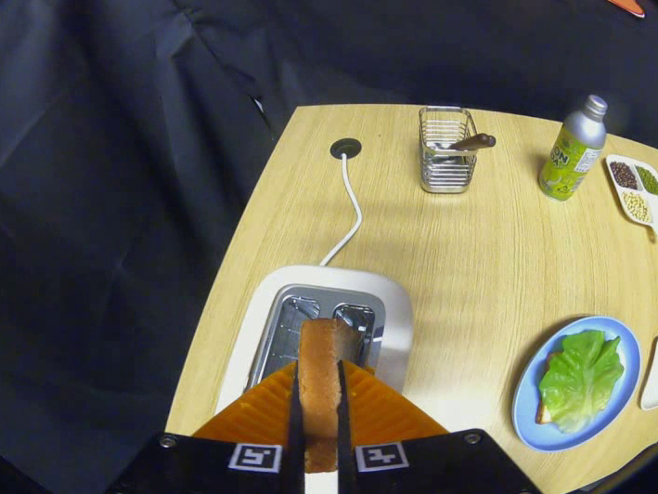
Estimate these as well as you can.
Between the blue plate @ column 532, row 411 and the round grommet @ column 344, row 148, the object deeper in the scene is the round grommet.
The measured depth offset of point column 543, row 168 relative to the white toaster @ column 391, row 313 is 16.9 cm.
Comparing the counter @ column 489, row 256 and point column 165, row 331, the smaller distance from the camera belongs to the counter @ column 489, row 256.
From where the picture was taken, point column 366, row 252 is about 40.1 cm away.
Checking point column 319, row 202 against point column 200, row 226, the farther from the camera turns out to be point column 200, row 226.
